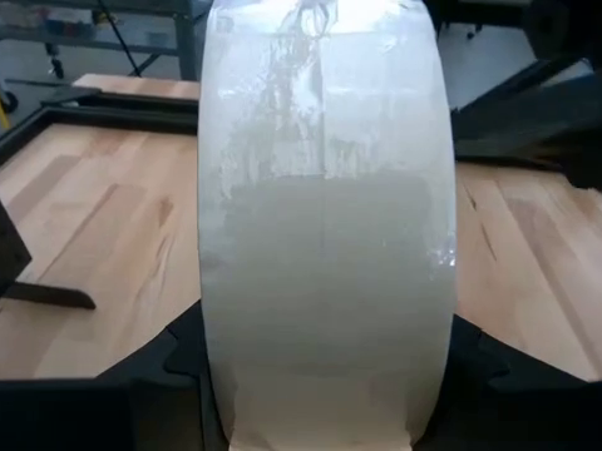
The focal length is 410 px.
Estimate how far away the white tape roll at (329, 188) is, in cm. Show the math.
Actual size ~ 3.8 cm
Edge pixels: (200, 224), (454, 224)
Apparent size = 454 - 200 = 254 px
Distance from the camera = focal length * actual size / apparent size = 410 * 3.8 / 254 = 6.1 cm
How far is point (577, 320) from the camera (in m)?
0.332
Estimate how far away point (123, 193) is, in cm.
43.4
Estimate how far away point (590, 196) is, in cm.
47.6
